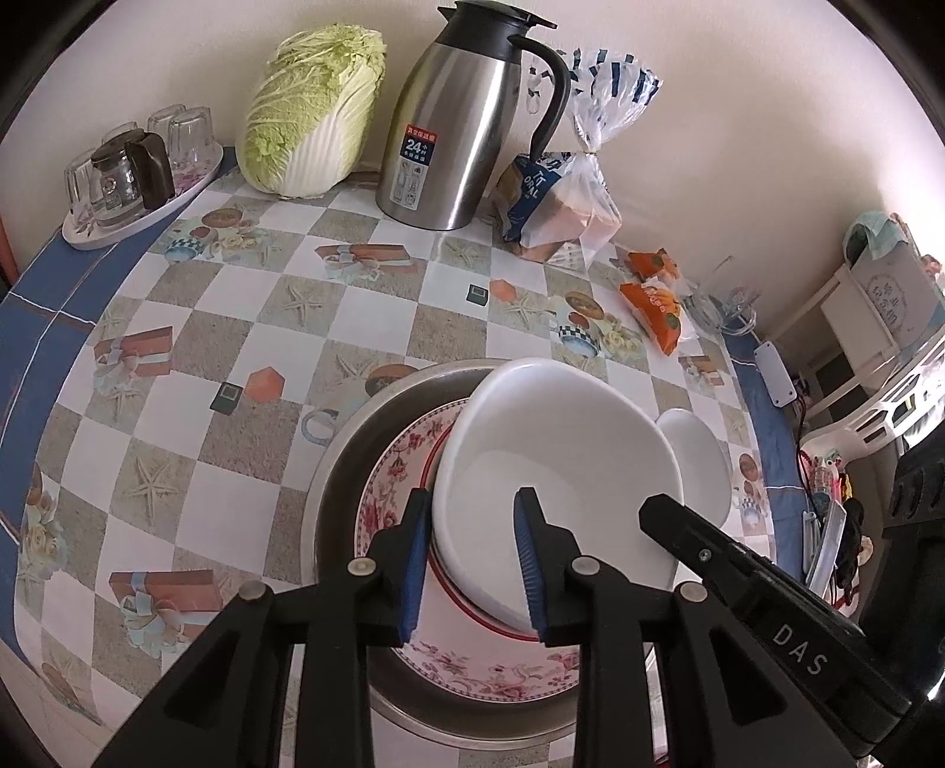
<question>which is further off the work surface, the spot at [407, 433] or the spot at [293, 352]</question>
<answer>the spot at [407, 433]</answer>
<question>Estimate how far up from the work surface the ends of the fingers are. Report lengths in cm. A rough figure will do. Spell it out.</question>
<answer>eleven centimetres</answer>
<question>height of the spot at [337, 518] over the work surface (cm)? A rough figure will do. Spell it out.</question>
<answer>six centimetres</answer>
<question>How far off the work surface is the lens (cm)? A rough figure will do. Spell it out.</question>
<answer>twenty-four centimetres</answer>
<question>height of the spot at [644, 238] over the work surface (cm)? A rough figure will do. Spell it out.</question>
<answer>three centimetres</answer>
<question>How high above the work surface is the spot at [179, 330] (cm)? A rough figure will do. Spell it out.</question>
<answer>zero centimetres</answer>
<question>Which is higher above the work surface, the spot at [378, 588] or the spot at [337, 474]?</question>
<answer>the spot at [378, 588]</answer>
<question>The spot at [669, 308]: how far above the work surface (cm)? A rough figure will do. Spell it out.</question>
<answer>four centimetres</answer>
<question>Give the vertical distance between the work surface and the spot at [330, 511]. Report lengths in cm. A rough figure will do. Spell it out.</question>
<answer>six centimetres</answer>
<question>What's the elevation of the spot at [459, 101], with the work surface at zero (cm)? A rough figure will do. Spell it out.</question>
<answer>fifteen centimetres</answer>
